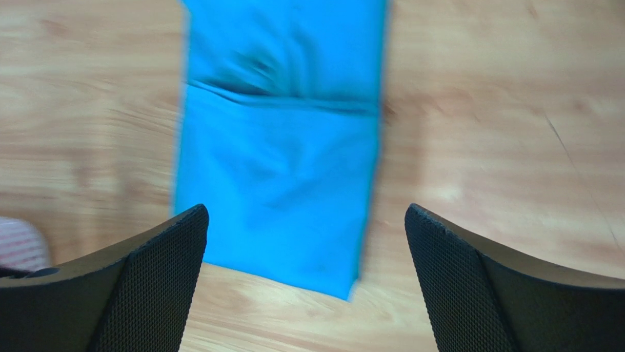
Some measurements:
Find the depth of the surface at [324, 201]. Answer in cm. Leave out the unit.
30.4
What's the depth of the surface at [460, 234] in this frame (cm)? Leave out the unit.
10.8
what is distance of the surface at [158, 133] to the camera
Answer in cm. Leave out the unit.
36.5
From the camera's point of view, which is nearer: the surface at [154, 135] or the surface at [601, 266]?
surface at [601, 266]
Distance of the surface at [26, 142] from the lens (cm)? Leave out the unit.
42.3
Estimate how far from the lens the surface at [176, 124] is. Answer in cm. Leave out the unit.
35.8
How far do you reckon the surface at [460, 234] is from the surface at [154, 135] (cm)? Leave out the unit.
35.0
